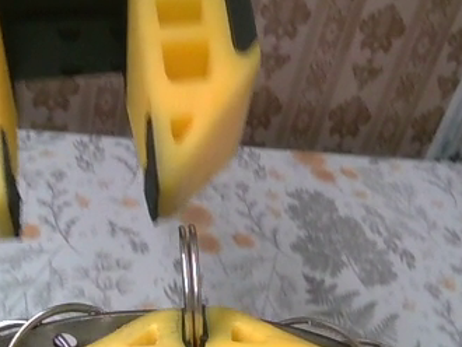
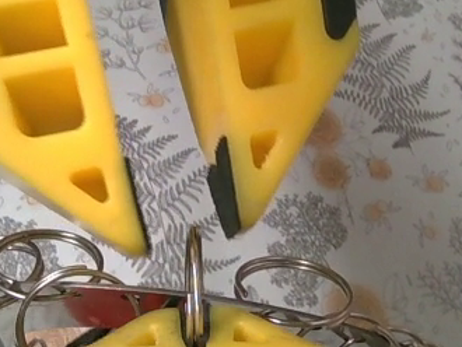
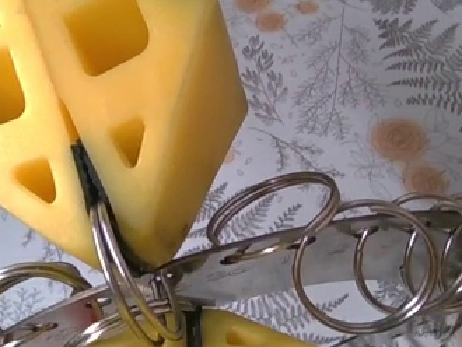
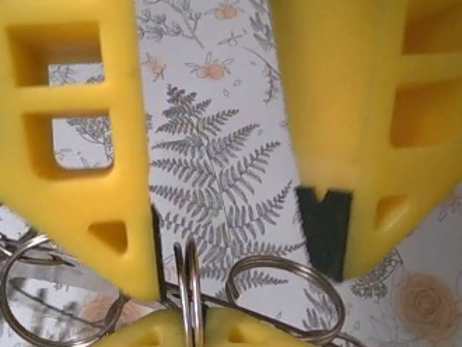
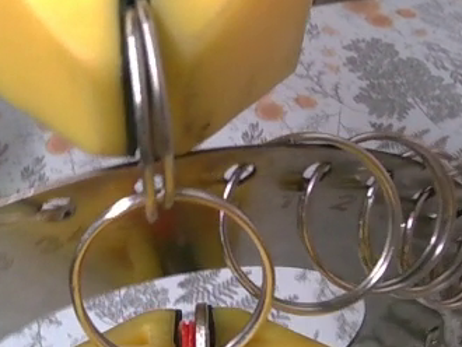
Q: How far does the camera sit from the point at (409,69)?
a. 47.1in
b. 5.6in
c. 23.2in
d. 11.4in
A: c. 23.2in
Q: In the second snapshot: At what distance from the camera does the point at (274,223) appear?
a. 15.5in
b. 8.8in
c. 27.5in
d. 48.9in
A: a. 15.5in
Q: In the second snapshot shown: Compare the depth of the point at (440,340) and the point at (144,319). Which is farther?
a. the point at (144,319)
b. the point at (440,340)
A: b. the point at (440,340)
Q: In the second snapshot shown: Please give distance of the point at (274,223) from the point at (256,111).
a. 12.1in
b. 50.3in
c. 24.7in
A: a. 12.1in
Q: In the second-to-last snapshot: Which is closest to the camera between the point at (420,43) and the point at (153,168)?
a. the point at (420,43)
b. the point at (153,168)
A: a. the point at (420,43)
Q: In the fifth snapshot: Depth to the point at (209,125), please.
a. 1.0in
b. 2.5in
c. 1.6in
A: b. 2.5in
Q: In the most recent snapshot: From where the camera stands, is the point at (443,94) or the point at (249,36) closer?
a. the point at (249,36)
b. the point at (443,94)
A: a. the point at (249,36)
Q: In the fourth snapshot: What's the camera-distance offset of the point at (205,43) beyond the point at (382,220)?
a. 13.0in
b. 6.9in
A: a. 13.0in
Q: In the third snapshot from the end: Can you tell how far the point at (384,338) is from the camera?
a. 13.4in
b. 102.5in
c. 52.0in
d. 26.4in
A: a. 13.4in
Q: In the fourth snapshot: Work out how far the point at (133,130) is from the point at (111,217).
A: 0.5in
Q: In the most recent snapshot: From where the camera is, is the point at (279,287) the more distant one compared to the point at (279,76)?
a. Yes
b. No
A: a. Yes
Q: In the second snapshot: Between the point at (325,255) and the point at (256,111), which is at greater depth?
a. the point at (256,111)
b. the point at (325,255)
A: b. the point at (325,255)
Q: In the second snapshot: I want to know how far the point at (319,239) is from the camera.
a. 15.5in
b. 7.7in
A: a. 15.5in
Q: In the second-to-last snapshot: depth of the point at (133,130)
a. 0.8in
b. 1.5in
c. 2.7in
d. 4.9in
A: c. 2.7in
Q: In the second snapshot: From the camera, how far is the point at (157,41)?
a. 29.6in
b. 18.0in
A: b. 18.0in
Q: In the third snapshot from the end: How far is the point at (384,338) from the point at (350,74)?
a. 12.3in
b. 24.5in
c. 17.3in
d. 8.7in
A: d. 8.7in
